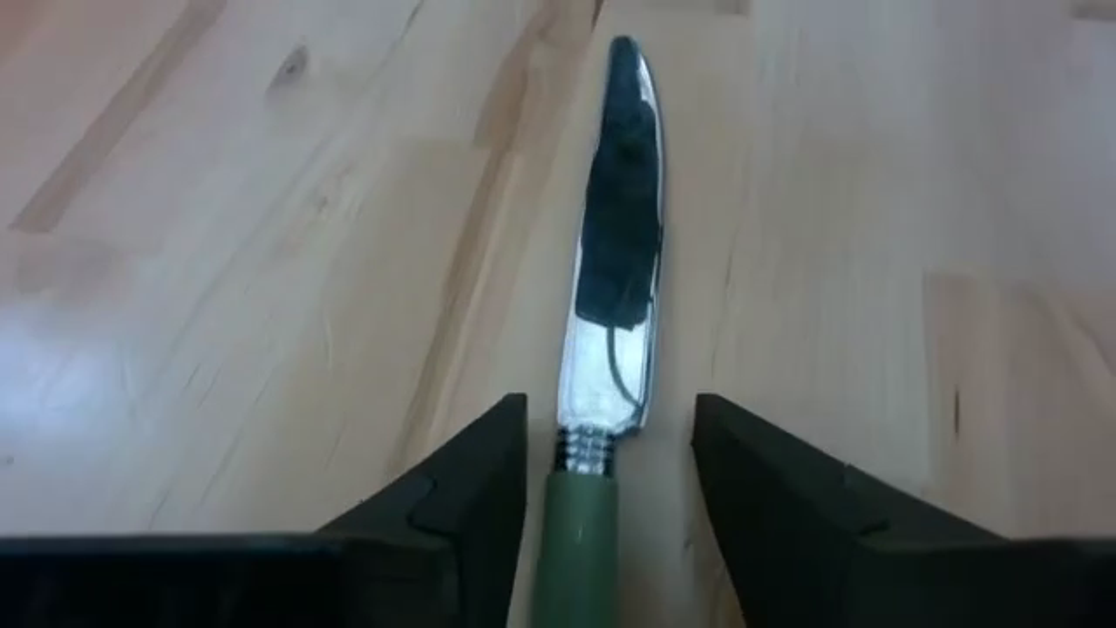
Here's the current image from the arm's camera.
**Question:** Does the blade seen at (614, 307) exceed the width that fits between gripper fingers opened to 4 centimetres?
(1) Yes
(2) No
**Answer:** 2

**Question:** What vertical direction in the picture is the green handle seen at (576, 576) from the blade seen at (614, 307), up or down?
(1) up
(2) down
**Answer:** 2

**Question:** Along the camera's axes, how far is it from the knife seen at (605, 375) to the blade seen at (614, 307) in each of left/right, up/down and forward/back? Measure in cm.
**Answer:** Right by 0.2 centimetres / up by 1.1 centimetres / forward by 0.5 centimetres

